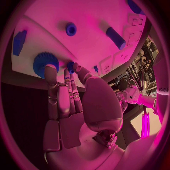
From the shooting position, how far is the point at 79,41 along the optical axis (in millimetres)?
72

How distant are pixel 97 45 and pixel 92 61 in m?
0.055

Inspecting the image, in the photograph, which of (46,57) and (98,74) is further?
(98,74)

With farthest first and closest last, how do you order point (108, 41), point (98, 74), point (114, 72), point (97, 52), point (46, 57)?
point (114, 72) → point (98, 74) → point (97, 52) → point (108, 41) → point (46, 57)

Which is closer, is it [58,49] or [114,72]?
[58,49]

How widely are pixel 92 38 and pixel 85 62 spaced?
69 millimetres

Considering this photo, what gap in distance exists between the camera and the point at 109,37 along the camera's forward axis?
0.063 m

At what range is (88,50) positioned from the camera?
98 mm

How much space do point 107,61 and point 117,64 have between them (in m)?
0.111

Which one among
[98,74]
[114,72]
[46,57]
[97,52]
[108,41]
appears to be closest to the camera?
[46,57]

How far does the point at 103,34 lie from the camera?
0.070 m

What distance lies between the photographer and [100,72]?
0.801 ft

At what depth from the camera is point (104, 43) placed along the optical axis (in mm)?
91

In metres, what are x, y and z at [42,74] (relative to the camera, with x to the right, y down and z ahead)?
(-0.091, -0.019, 0.079)

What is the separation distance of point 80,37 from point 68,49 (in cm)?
2.7

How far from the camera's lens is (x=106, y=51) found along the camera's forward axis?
0.126 metres

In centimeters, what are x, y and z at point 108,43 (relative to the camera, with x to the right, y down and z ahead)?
(6.2, -8.3, 9.3)

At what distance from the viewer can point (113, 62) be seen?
0.186m

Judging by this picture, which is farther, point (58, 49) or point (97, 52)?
point (97, 52)

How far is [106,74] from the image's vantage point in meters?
0.325

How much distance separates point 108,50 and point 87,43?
8.4cm

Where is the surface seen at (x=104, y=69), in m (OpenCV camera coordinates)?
(0.104, -0.060, 0.215)
